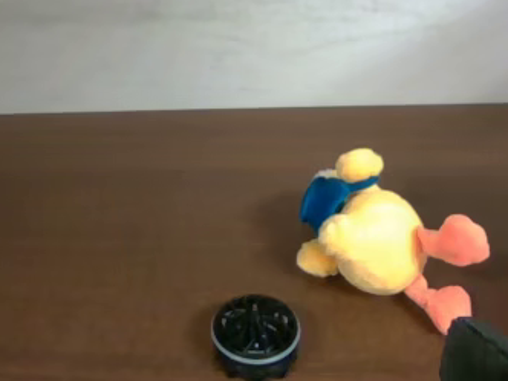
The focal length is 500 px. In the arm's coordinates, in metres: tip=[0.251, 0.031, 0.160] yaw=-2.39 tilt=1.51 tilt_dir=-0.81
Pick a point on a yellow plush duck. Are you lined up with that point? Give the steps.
Yellow plush duck: pixel (374, 245)
Where the gripper would land if lowered straight down: below the image
Gap right in the image ~ 0.092 m
Gap up in the image ~ 0.178 m
Image right, in the arm's axes = (cos(yaw), sin(yaw)) = (cos(-2.39), sin(-2.39)) = (-0.731, -0.683)
Image up, in the arm's axes = (-sin(yaw), cos(yaw)) = (0.683, -0.731)
Move = gap right * image right + gap up * image up = 0.092 * (-0.731, -0.683) + 0.178 * (0.683, -0.731) = (0.054, -0.193) m
Goal = tip + move = (0.251, 0.031) + (0.054, -0.193) = (0.305, -0.162) m
Distance to move = sqrt(0.054**2 + (-0.193)**2) = 0.200 m
Lined up (within 0.02 m)? 0.200 >= 0.02, so no
